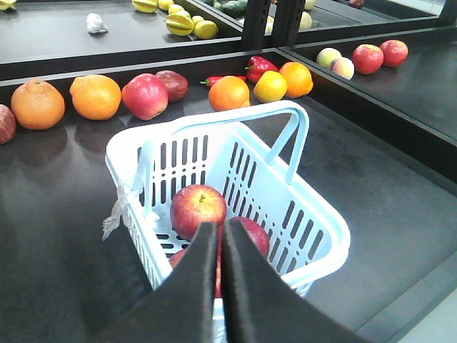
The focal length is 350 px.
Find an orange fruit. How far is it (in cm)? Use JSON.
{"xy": [37, 103], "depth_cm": 64.0}
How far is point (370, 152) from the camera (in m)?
0.761
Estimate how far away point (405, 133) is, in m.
0.761
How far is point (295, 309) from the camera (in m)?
0.068
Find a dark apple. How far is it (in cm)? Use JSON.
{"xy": [367, 55], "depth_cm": 111.0}
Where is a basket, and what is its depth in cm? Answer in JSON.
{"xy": [311, 230], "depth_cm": 39.3}
